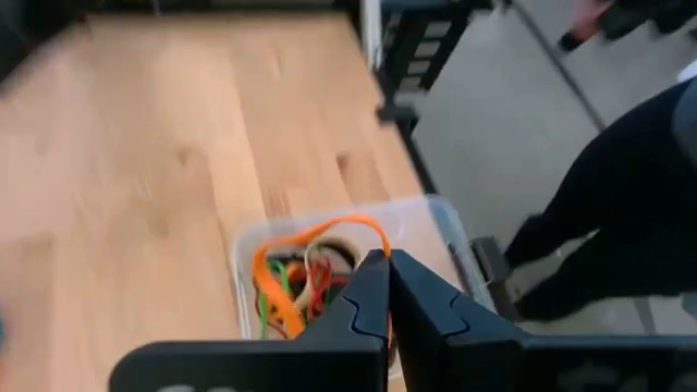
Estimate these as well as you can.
Pixel (633, 291) and pixel (83, 138): which of them is farther from the lens?
Options: pixel (633, 291) | pixel (83, 138)
-> pixel (633, 291)
What's the extra depth of pixel (395, 36) beyond pixel (17, 222)?
Options: 8.7 centimetres | 16.3 centimetres | 30.6 centimetres
-> 30.6 centimetres
Find the distance between pixel (143, 146) and the camera.
Options: 18.2 centimetres | 8.7 centimetres | 37.9 centimetres
-> 37.9 centimetres
